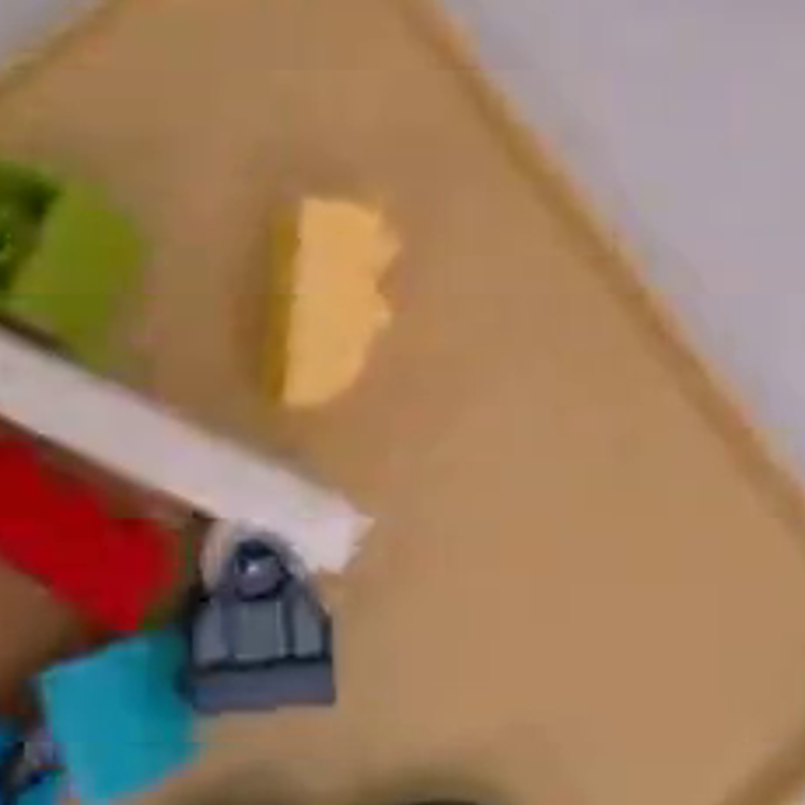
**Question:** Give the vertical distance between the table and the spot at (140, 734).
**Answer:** 3.2 cm.

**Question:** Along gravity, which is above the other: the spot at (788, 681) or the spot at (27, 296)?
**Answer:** The spot at (27, 296).

